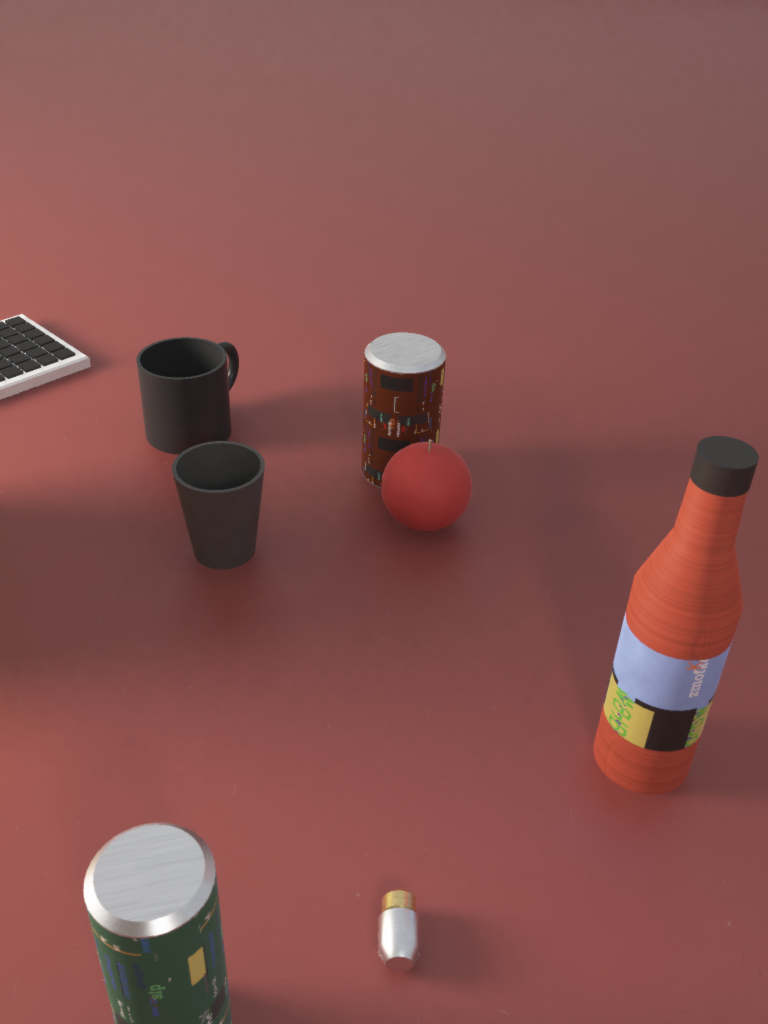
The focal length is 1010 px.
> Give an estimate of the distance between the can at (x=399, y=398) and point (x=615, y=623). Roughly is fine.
24 cm
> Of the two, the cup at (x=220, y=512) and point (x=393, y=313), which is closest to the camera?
the cup at (x=220, y=512)
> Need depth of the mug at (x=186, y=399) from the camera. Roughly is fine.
86 cm
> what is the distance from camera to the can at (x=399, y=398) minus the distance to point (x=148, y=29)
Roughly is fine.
-147 cm
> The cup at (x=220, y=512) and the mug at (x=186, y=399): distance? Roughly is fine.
17 cm
